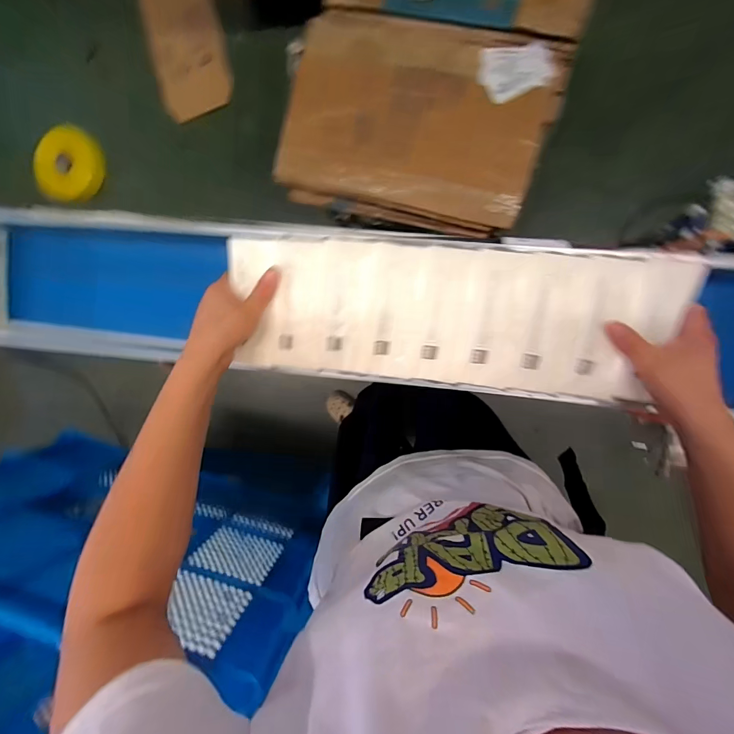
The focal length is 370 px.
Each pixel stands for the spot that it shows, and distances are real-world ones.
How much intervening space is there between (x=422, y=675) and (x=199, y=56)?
1.963 meters

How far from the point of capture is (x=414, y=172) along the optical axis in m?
0.804

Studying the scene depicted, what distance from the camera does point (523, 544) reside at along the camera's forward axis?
0.247 m

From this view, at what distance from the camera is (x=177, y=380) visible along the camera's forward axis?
359 millimetres

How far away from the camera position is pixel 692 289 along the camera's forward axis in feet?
1.134

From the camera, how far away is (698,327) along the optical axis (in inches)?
13.43

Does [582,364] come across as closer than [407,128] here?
Yes

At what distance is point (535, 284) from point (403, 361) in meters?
0.150

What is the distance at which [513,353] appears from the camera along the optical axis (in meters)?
0.377

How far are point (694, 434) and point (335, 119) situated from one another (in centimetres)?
86.4

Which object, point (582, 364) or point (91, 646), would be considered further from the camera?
point (582, 364)

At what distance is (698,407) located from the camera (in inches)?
13.45

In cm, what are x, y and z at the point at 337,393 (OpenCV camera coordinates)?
(-11.6, 10.3, 145.9)

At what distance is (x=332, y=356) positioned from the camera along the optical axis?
40.5 centimetres

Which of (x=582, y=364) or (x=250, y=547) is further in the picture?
(x=250, y=547)

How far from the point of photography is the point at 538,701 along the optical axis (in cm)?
17.5

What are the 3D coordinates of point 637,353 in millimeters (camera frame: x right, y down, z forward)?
(272, -14, 375)

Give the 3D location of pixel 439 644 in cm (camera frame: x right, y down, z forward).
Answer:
(3.8, 14.7, 19.6)

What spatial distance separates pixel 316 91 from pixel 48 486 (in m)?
1.230

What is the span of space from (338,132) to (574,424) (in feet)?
3.171

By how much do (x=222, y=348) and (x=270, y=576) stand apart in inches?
20.05

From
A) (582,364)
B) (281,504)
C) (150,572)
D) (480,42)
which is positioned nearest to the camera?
(150,572)

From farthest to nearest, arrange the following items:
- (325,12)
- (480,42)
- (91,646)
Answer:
1. (325,12)
2. (480,42)
3. (91,646)
